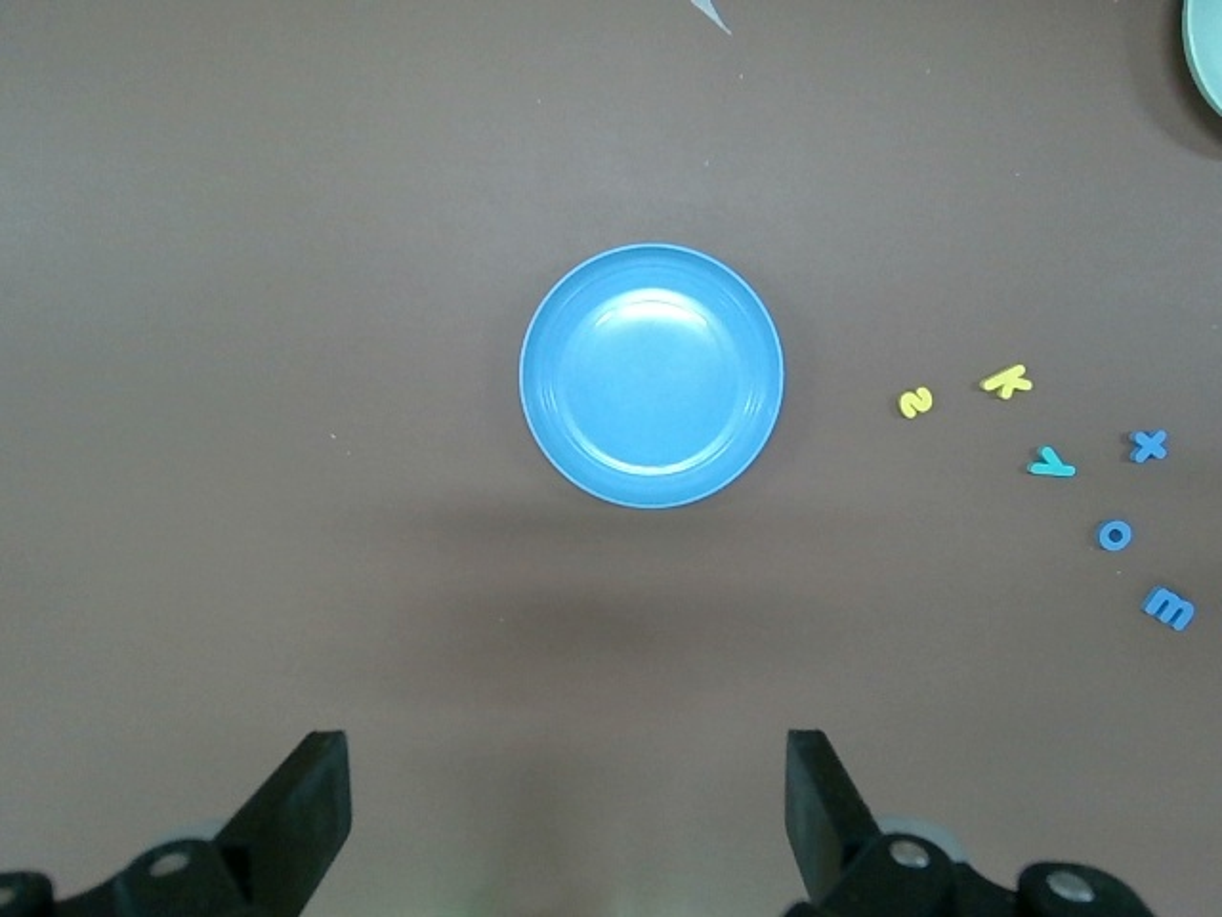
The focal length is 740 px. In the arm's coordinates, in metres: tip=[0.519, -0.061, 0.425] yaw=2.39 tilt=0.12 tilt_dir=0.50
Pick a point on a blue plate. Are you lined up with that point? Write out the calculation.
Blue plate: pixel (652, 375)
Where the gripper would land: (624, 437)
Gap right in the picture ≈ 0.021 m
Gap up in the picture ≈ 0.047 m
Picture right, in the arm's axes = (cos(yaw), sin(yaw)) = (cos(2.39), sin(2.39)) = (-0.731, 0.683)
Picture up, in the arm's axes = (-sin(yaw), cos(yaw)) = (-0.683, -0.731)
Move = gap right × picture right + gap up × picture up = 0.021 × (-0.731, 0.683) + 0.047 × (-0.683, -0.731) = (-0.047, -0.020) m
Goal = tip + move = (0.519, -0.061) + (-0.047, -0.020) = (0.472, -0.081) m
Length of the move = √((-0.047)² + (-0.020)²) = 0.051 m
Lined up (within 0.02 m)? 0.051 ≥ 0.02, so no
